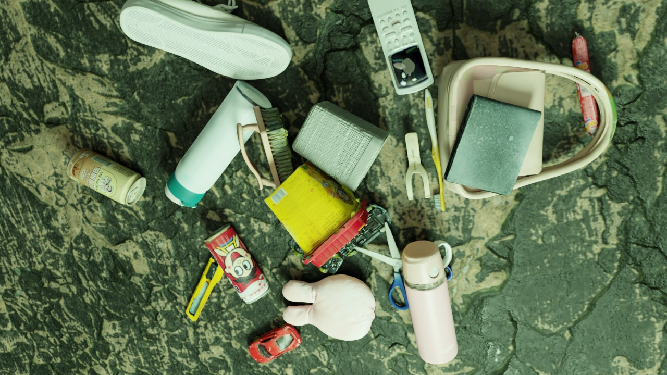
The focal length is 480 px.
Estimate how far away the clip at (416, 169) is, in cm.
71.2
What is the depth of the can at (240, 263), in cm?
81.5
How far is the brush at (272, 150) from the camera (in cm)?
72.6
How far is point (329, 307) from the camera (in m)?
0.780
